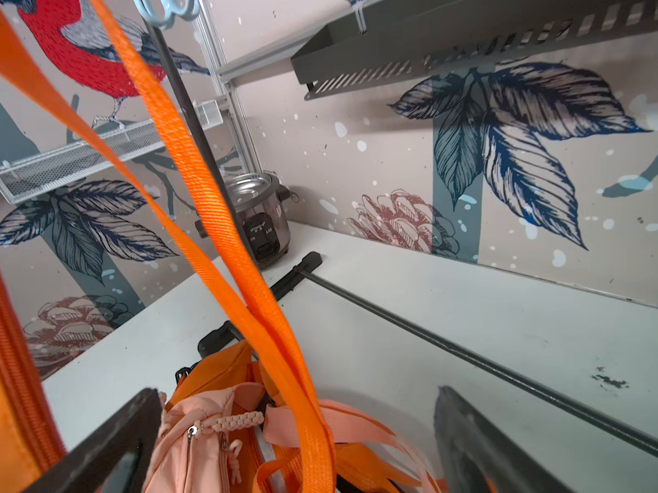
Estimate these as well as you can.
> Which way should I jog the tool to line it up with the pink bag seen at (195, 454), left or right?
left
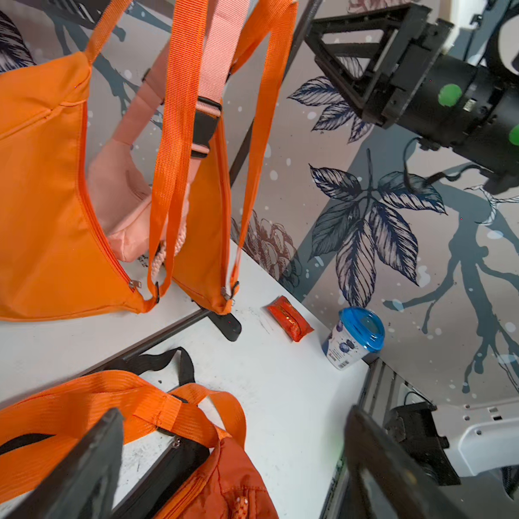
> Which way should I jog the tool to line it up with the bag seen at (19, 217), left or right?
left
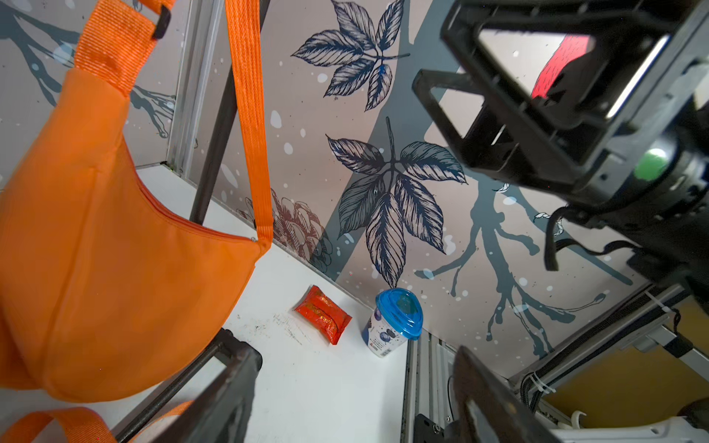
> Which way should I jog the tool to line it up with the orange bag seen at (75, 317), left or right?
left
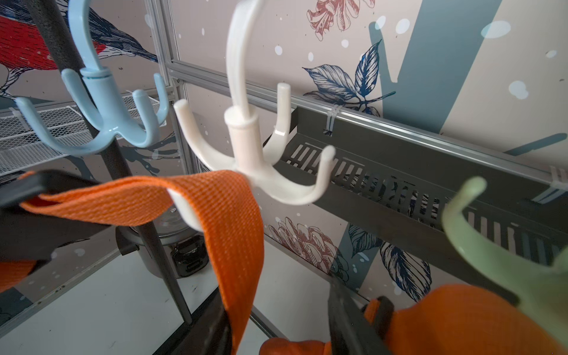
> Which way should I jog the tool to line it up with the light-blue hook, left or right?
left
